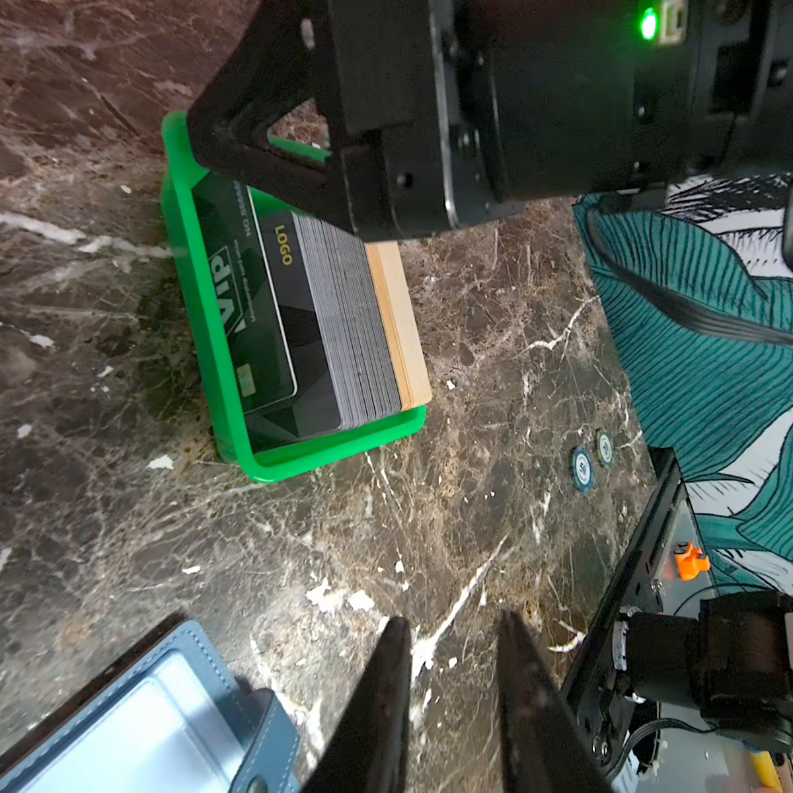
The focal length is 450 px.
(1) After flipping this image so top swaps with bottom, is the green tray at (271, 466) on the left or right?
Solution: left
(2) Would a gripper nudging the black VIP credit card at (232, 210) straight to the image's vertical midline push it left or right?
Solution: right
